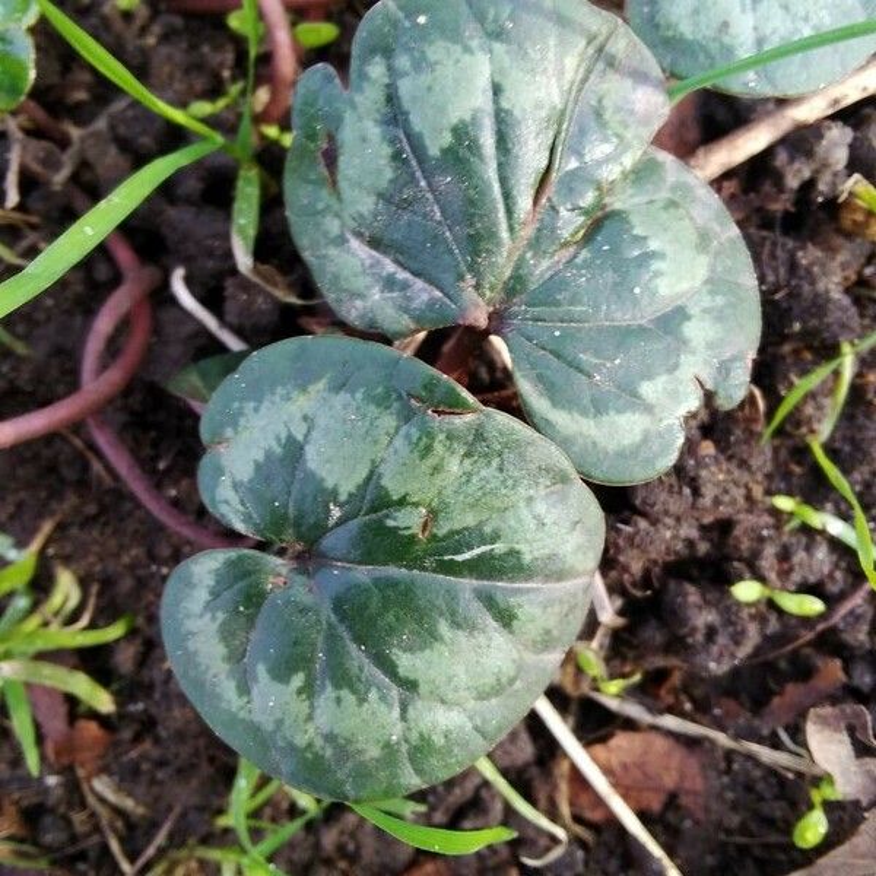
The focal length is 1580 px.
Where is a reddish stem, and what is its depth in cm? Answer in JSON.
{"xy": [108, 432], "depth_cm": 19.4}
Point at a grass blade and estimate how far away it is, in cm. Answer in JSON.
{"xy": [434, 834], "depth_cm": 17.0}
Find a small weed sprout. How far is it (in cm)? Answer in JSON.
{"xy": [777, 599], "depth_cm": 19.0}
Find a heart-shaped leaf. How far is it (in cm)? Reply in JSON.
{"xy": [377, 570], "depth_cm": 16.6}
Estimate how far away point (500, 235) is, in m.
0.17
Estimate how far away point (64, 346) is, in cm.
19.9
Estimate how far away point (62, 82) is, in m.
0.20
